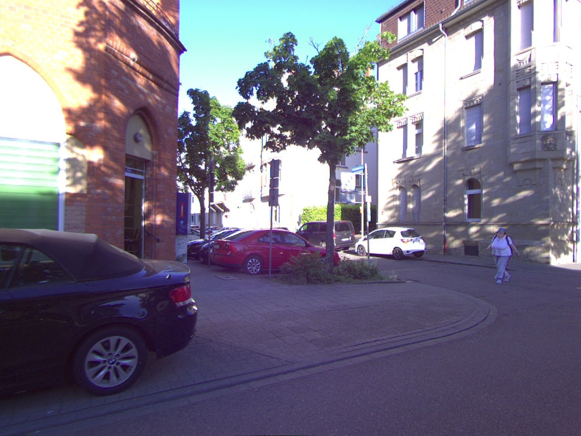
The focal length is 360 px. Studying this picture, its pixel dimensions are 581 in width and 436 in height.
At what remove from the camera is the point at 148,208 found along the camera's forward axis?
323 inches

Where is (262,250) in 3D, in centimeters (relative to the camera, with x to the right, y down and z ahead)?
(-89, 97, 1117)

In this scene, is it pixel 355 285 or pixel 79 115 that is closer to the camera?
pixel 79 115

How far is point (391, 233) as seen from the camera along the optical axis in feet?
58.8

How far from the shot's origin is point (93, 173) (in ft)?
20.9

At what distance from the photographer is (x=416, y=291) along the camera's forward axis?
28.1ft

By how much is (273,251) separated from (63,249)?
8.44 m

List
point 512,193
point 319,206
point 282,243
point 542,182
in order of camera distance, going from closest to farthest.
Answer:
1. point 282,243
2. point 542,182
3. point 512,193
4. point 319,206

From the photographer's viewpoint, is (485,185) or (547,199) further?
(485,185)

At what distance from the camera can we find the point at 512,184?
16396 millimetres

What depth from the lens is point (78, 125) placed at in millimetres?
6248

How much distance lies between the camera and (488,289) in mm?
9146

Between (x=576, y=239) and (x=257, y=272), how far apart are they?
15.4 m

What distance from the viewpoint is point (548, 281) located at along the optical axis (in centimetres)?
1051

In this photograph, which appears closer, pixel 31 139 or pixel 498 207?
pixel 31 139

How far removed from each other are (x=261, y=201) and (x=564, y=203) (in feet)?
84.5

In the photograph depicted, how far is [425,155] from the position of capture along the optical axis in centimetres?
2012

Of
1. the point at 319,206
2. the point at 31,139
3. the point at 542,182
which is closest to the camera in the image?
the point at 31,139

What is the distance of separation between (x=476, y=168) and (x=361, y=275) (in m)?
10.6

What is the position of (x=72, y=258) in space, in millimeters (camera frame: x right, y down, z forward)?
(-1956, 348, 3145)

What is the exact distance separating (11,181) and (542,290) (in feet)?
101

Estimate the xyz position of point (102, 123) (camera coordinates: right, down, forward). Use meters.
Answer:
(-3.47, -1.68, 6.50)

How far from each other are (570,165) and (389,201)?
29.1ft
